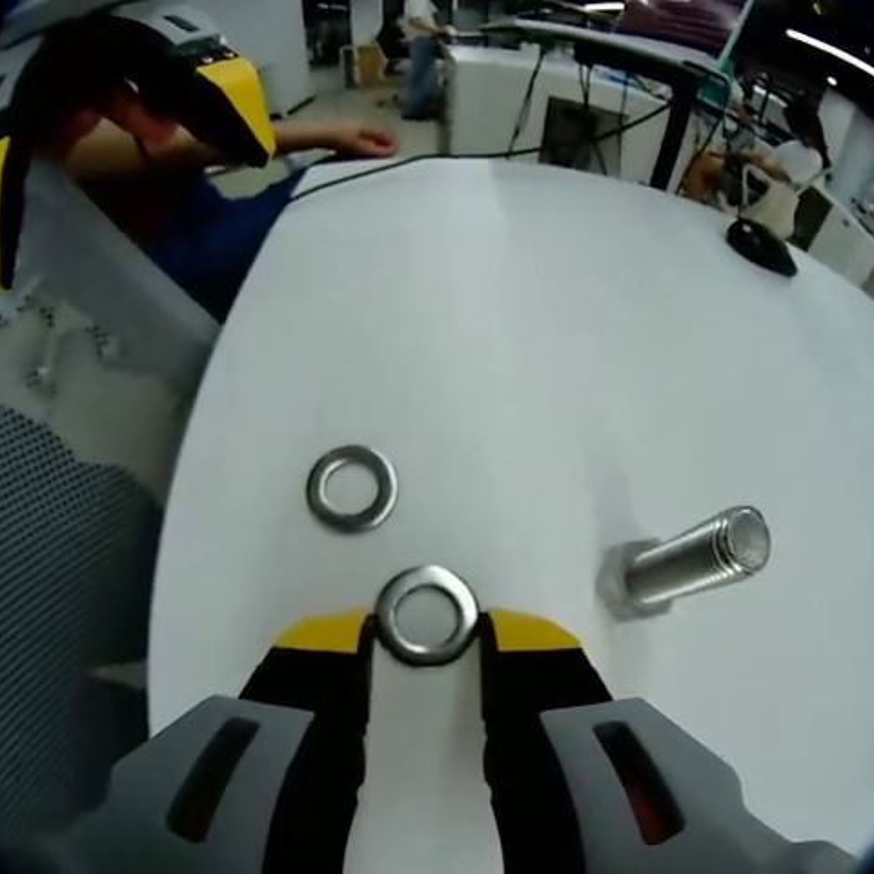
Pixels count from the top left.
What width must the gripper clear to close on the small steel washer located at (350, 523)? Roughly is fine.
I'd say 4 centimeters.

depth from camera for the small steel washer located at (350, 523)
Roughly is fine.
I'd estimate 14 centimeters.

